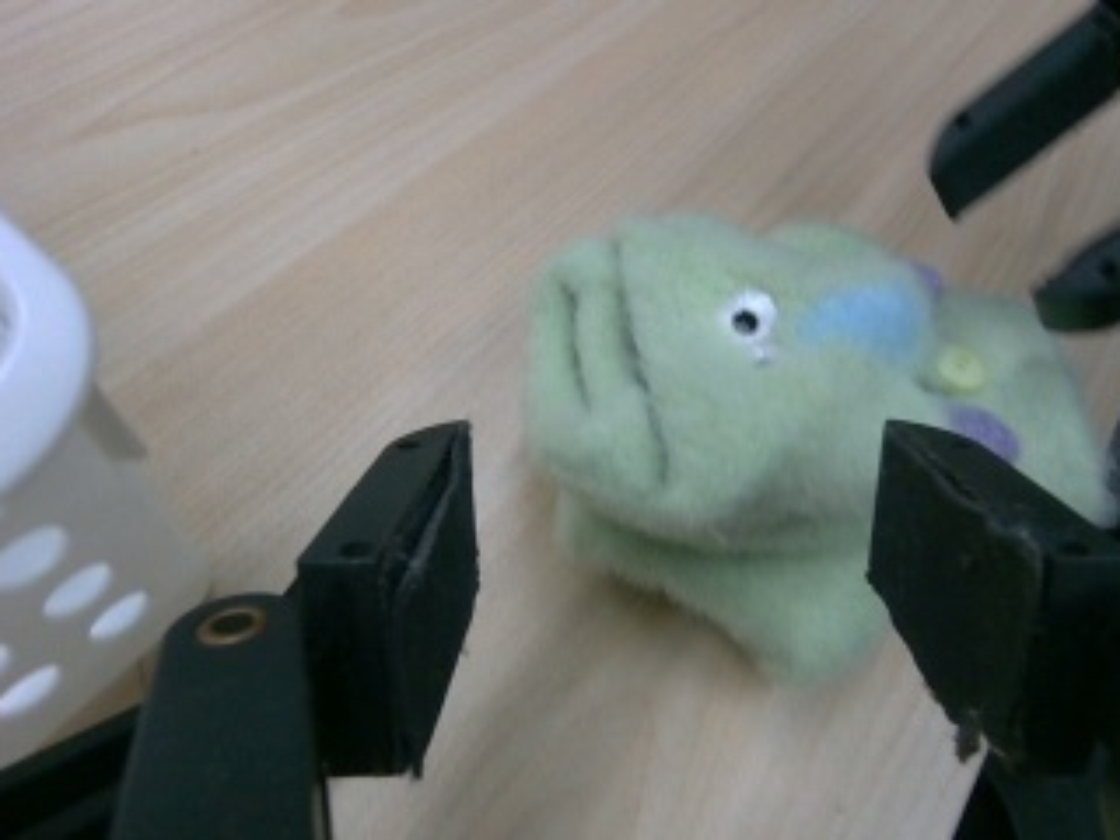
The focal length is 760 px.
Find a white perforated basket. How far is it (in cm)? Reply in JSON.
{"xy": [40, 575], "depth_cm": 9.5}
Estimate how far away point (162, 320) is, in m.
0.171
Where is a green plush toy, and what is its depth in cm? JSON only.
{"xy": [733, 348], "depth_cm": 13.1}
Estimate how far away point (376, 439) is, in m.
0.166
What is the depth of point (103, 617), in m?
0.114
